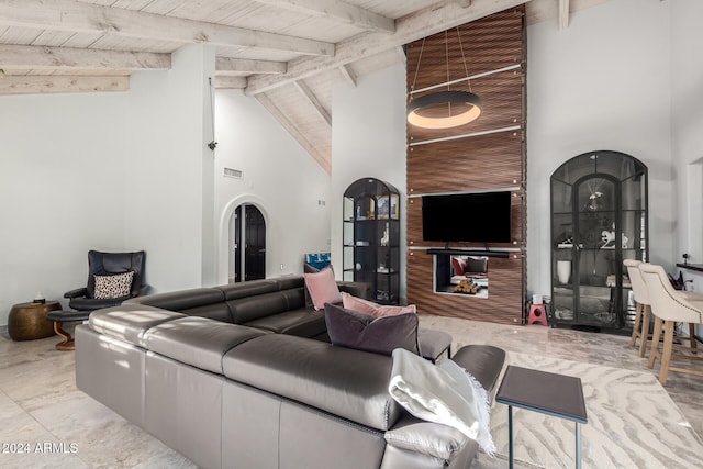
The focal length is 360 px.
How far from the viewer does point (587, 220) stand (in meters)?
4.61

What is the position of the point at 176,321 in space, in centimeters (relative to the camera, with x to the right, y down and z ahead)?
(-102, 51, 211)

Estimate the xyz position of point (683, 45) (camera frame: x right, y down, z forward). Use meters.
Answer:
(3.80, -2.16, 4.14)

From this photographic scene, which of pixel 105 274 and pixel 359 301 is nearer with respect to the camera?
pixel 359 301

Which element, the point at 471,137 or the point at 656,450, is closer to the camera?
the point at 656,450

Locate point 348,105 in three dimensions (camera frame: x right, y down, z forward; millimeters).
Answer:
(-53, -2492, 7023)

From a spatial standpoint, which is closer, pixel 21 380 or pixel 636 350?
pixel 21 380

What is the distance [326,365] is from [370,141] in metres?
5.82

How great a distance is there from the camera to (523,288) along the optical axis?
502 centimetres

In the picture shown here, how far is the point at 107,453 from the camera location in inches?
81.7

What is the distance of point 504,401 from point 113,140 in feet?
20.6

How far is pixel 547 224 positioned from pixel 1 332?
7.26m

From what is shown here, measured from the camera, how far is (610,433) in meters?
2.29

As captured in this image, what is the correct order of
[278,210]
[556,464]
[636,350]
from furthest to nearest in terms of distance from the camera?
1. [278,210]
2. [636,350]
3. [556,464]

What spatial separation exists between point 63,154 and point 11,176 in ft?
2.15

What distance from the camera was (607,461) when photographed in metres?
2.01

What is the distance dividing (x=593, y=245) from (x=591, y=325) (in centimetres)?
102

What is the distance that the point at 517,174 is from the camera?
497 cm

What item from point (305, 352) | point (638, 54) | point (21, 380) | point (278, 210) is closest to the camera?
point (305, 352)

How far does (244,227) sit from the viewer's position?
333 inches

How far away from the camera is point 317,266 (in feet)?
30.8

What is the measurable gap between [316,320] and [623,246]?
3.85 meters

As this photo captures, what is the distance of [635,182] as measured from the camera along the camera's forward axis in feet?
14.4
